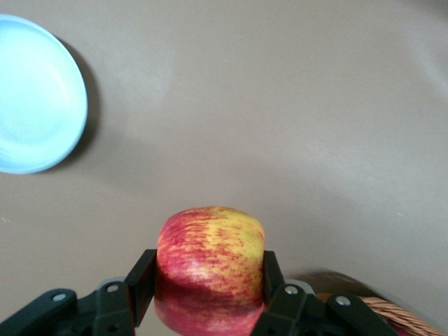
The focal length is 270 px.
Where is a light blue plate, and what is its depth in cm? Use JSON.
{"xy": [43, 87], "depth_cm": 37.0}
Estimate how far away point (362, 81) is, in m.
0.384
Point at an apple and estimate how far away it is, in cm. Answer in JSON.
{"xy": [211, 246], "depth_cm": 13.1}
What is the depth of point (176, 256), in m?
0.133
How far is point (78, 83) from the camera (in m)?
0.359
